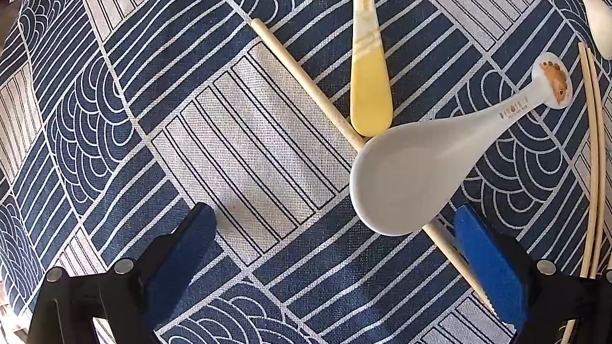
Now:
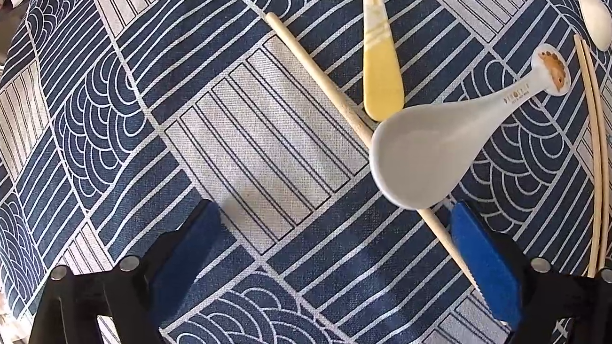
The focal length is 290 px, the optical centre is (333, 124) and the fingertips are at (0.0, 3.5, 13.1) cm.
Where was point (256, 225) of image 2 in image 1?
[241, 237]
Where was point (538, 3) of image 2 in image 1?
[543, 7]
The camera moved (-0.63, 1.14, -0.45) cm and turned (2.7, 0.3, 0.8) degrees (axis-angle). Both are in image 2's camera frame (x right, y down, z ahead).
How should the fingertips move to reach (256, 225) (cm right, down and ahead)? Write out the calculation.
Same point in image 1: (241, 237)
Lens distortion: too large to triangulate
Depth by eye ≈ 11.3 cm
Right of the camera ≈ -3.2 cm
Down from the camera ≈ 4.2 cm
Offset = (right, down, depth) - fingertips = (-3.2, 4.2, 11.3) - (0.0, 3.5, 13.1) = (-3.2, 0.7, -1.8) cm
Is that point where the fingertips would close? maybe
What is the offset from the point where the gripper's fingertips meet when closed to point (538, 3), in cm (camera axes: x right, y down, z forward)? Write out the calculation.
Same point in image 1: (543, 7)
Lens distortion: too large to triangulate
Depth by eye ≈ 13.8 cm
Right of the camera ≈ 13.1 cm
Down from the camera ≈ -7.7 cm
Offset = (right, down, depth) - fingertips = (13.1, -7.7, 13.8) - (0.0, 3.5, 13.1) = (13.1, -11.2, 0.7) cm
Is that point where the fingertips would close? no
